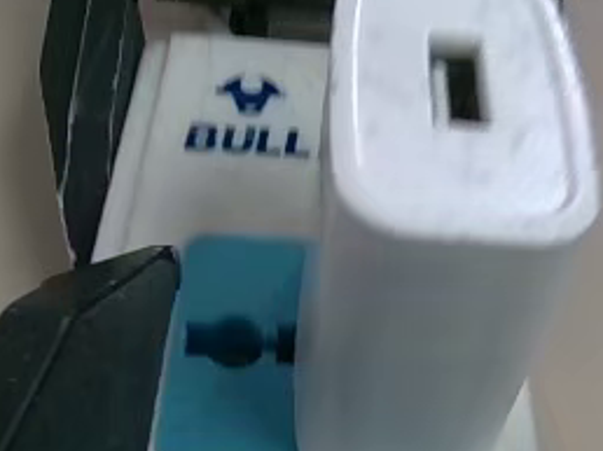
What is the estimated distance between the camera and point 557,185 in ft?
0.27

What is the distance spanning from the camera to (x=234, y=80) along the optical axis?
0.15 m

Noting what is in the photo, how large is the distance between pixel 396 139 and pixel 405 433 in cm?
3.7

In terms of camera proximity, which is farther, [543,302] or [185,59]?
[185,59]

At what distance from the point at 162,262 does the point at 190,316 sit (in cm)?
2.4

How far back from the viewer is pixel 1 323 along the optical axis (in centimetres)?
7.9

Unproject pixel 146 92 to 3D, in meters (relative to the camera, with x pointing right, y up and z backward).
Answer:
(-0.025, 0.022, -0.152)

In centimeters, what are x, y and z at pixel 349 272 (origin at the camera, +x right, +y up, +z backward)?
(0.5, -0.4, -8.6)

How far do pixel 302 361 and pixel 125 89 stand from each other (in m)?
0.07

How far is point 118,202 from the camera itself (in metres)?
0.14

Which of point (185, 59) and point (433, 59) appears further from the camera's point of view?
point (185, 59)

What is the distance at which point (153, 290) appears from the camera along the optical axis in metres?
0.10

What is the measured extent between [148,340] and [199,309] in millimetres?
27

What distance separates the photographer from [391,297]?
0.285ft

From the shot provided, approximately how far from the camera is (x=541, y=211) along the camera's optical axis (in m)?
0.08

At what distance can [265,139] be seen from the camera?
14.7 centimetres

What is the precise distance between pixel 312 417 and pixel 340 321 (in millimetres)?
19

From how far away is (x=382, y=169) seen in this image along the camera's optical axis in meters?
0.08

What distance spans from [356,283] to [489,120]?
20mm

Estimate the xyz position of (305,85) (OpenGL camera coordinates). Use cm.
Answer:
(0.1, 2.3, -15.4)
